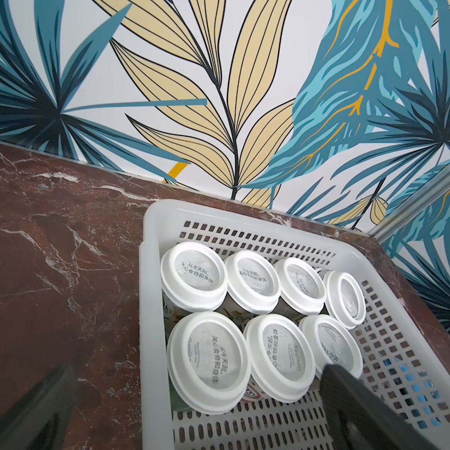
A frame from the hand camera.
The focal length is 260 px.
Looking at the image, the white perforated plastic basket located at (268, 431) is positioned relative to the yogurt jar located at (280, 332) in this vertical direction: down.
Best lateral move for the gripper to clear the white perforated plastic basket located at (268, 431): left.
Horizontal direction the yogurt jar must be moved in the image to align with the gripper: left.
